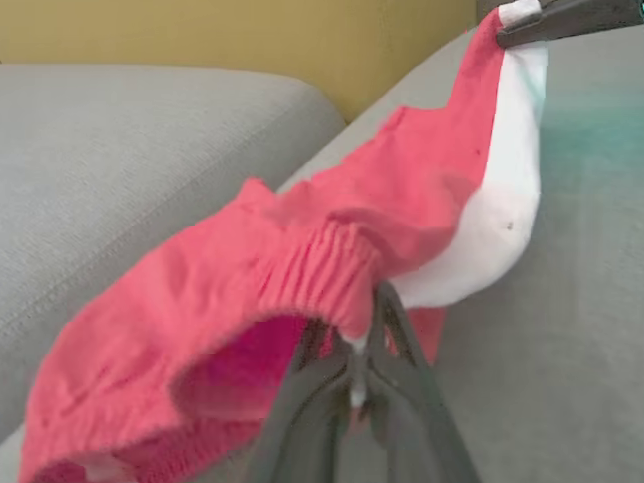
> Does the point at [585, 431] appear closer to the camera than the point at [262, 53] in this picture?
Yes
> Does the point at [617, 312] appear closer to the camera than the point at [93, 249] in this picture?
Yes
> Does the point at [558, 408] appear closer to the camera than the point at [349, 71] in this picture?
Yes
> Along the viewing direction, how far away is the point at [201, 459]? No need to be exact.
18 centimetres
